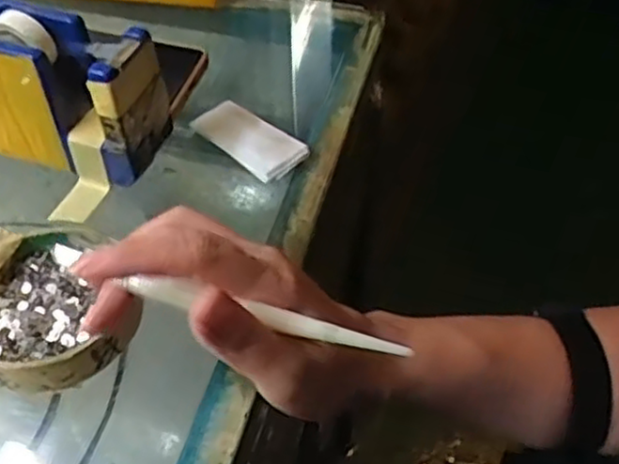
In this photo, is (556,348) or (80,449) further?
(80,449)

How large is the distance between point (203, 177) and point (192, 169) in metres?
0.013

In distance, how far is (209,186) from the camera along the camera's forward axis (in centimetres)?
66.8

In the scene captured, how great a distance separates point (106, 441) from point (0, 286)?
0.169 meters

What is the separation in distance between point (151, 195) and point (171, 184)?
0.021 m

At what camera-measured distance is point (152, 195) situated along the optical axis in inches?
25.91

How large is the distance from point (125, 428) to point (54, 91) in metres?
0.233

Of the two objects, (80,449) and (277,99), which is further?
(277,99)

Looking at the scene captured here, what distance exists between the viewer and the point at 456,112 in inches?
49.05

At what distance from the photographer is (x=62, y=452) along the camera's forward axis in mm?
460

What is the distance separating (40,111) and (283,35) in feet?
0.791

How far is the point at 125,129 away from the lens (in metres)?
0.371

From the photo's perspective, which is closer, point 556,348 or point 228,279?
point 228,279

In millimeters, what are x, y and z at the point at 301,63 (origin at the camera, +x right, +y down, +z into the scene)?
(-7, -141, 579)

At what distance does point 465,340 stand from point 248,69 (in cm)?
37.1

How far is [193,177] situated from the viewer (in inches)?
26.11

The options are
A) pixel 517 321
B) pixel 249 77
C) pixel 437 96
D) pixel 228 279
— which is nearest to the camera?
pixel 228 279

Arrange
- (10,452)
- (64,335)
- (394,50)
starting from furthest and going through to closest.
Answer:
(394,50) → (10,452) → (64,335)

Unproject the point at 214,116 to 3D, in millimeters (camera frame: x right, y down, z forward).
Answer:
(-59, -72, 430)

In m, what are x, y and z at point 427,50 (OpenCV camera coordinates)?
(0.196, -0.302, 1.138)

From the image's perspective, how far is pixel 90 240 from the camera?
14.12 inches

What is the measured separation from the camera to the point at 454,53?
3.874 ft

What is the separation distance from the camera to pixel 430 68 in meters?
1.179
